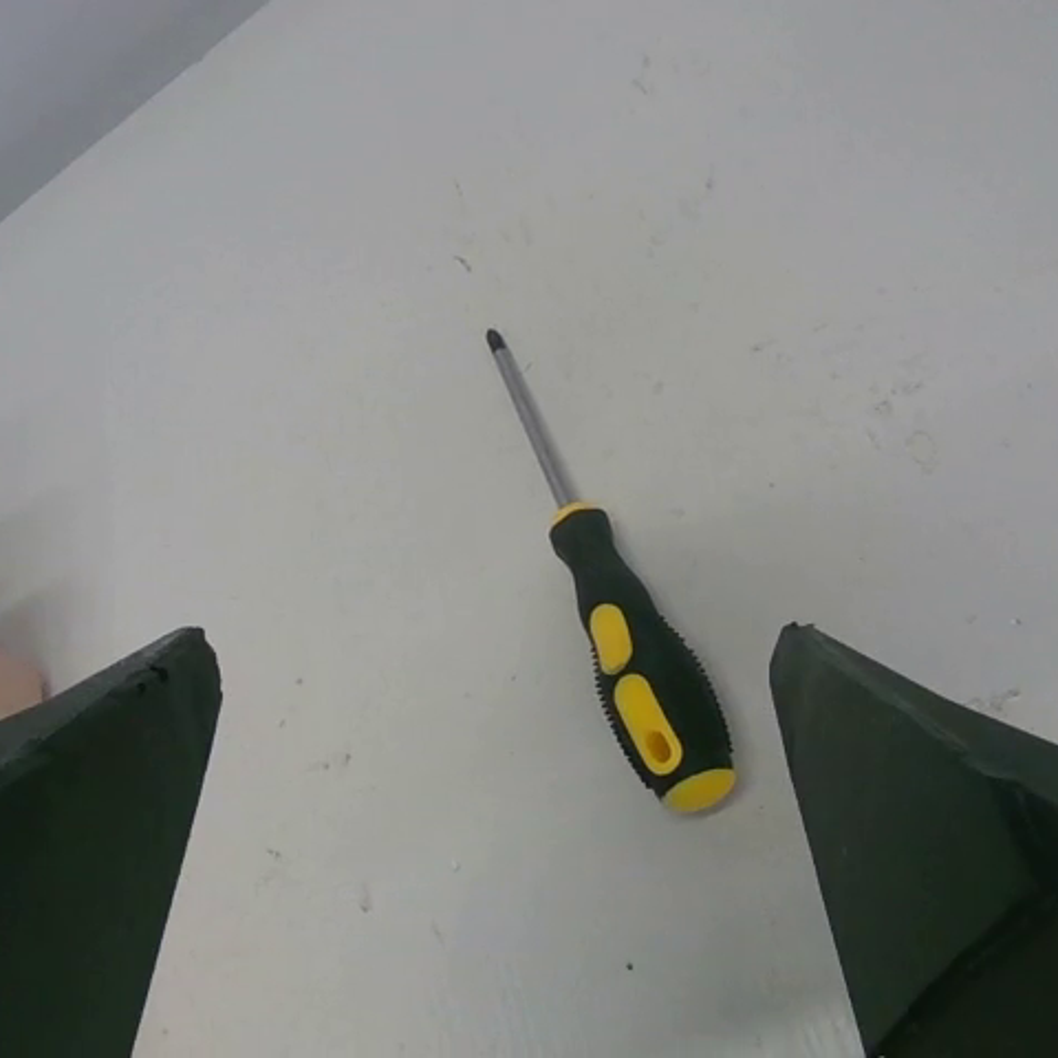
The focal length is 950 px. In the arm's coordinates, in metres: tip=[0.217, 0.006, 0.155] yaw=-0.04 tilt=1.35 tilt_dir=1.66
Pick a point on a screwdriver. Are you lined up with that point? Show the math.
Screwdriver: at (664, 715)
Going straight down, the gripper lands at: (739, 789)
Offset right in the picture ≈ -0.015 m
Offset up in the picture ≈ 0.020 m
Picture right, in the arm's axes = (cos(yaw), sin(yaw)) = (cos(-0.04), sin(-0.04)) = (0.999, -0.040)
Picture up, in the arm's axes = (-sin(yaw), cos(yaw)) = (0.040, 0.999)
Move = offset right · picture right + offset up · picture up = -0.015 · (0.999, -0.040) + 0.020 · (0.040, 0.999) = (-0.014, 0.021) m
New position = tip + move = (0.217, 0.006) + (-0.014, 0.021) = (0.203, 0.027) m
Length of the move = √((-0.014)² + 0.021²) = 0.025 m
Lined up (within 0.02 m)? 0.025 ≥ 0.02, so no
